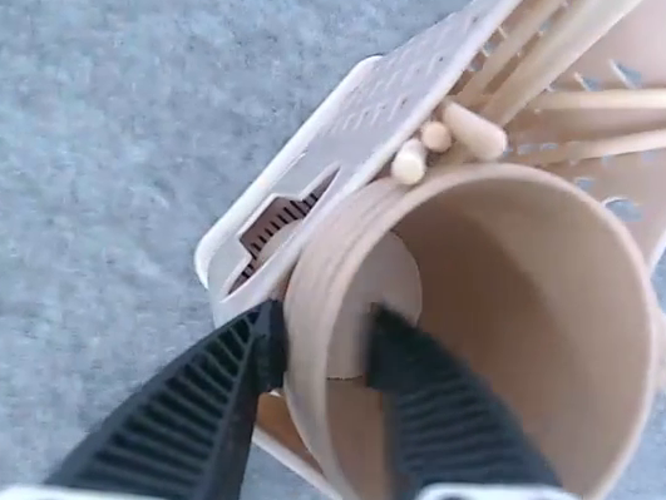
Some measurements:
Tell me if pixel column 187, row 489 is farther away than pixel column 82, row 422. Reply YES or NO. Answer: NO.
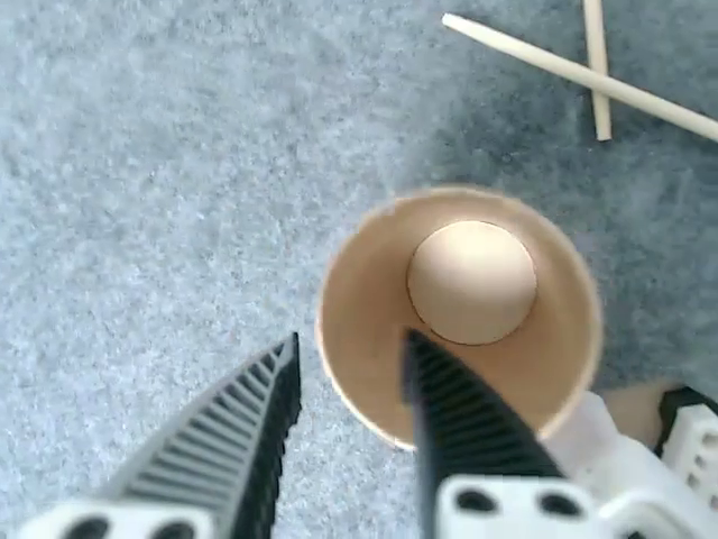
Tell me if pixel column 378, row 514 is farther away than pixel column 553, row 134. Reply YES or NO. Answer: YES.
